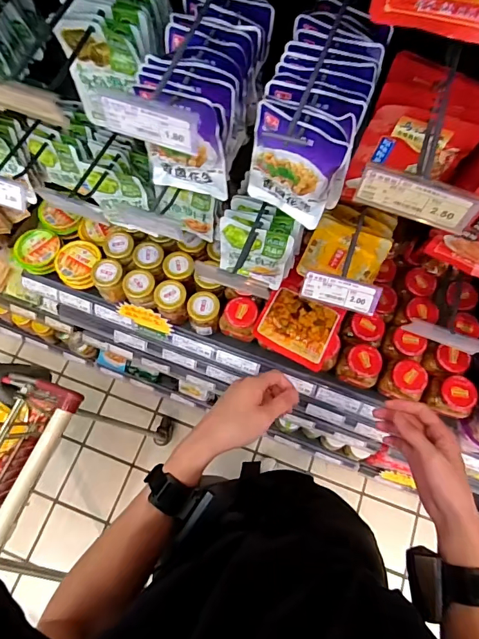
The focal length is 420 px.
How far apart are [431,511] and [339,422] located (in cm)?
56.7

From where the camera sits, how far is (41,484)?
1.512m

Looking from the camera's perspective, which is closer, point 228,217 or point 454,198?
point 454,198

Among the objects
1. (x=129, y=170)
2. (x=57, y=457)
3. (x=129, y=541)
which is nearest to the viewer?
(x=129, y=541)

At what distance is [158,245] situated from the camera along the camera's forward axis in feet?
2.921

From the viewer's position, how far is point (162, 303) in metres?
0.847

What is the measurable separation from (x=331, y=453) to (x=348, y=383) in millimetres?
689

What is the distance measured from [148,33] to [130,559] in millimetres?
583

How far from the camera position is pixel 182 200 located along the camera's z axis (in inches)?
27.48

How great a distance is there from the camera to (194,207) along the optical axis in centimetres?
69.8

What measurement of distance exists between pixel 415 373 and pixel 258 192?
0.473 m

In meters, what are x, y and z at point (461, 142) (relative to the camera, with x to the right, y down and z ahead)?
(0.237, -0.188, 0.451)

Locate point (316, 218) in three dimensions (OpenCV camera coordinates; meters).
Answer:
(0.096, -0.126, 0.528)

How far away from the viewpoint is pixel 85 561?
437 millimetres

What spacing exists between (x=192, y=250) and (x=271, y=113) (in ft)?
1.600

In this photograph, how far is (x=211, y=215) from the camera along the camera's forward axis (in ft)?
2.321

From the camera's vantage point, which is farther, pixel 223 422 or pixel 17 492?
pixel 17 492

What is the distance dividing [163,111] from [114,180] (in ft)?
1.076

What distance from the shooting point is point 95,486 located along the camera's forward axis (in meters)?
1.530

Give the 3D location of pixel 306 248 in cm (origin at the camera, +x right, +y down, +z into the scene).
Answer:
(11.6, -12.3, 73.6)

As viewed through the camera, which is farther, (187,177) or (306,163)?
(187,177)

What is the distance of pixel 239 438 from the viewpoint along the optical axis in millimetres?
482

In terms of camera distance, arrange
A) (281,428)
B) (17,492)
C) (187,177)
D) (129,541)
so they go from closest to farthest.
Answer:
(129,541) → (187,177) → (17,492) → (281,428)
